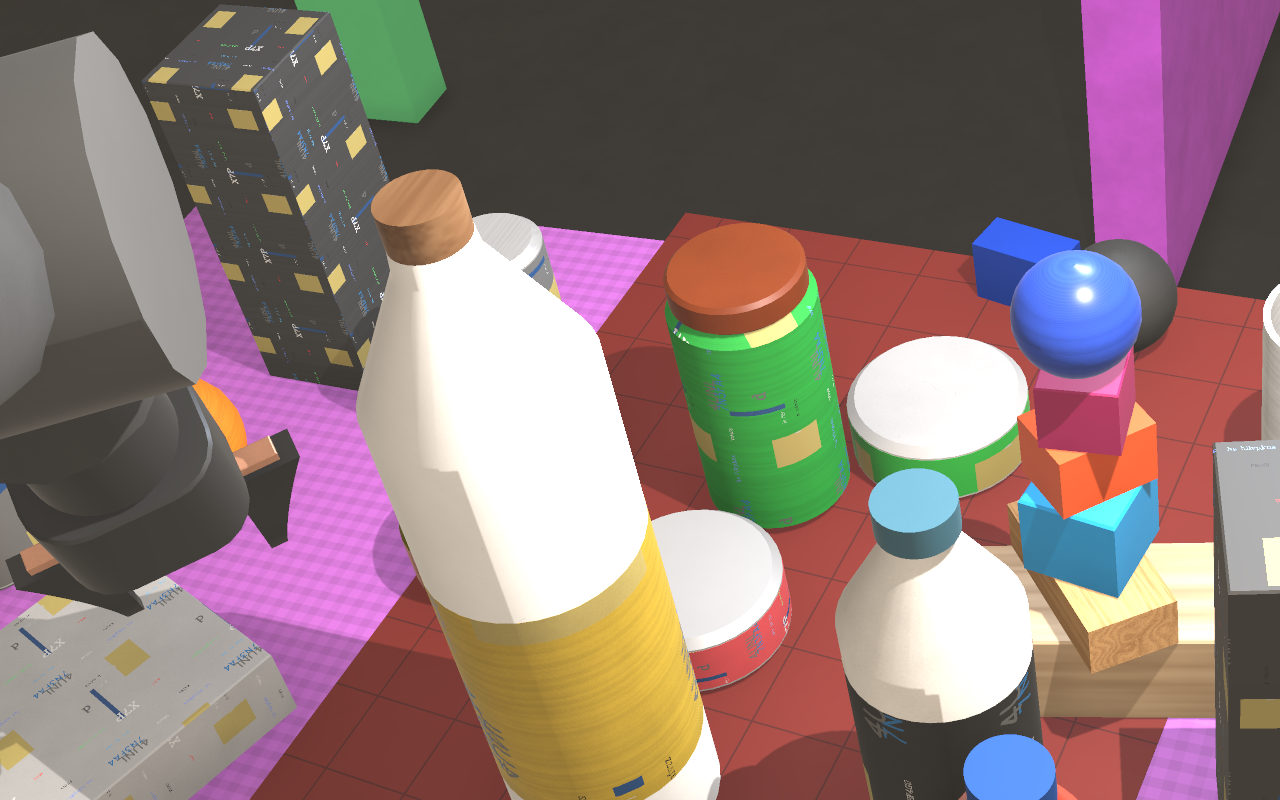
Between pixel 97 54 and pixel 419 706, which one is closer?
pixel 97 54

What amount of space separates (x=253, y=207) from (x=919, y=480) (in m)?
0.458

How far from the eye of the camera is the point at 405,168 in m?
2.709

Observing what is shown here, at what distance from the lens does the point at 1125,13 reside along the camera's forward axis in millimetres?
1934

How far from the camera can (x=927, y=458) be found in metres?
0.881

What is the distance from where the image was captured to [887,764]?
0.699 metres

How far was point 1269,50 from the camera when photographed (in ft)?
8.205

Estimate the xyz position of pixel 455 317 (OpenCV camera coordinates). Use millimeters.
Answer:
(-60, -27, 623)

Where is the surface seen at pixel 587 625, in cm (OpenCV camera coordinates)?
(-1.9, 8.1, 69.2)

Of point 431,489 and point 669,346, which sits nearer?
point 431,489

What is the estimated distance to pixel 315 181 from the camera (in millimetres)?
973

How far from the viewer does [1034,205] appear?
2361 mm

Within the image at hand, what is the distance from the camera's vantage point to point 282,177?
3.131 feet

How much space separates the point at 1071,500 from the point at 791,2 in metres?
2.199

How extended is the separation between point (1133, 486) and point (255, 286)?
500mm

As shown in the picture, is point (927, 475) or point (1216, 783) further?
point (1216, 783)

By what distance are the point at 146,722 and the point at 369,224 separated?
0.301m

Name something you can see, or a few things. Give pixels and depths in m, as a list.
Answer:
- cube [1086,410]: 0.694 m
- bottle [526,515]: 0.651 m
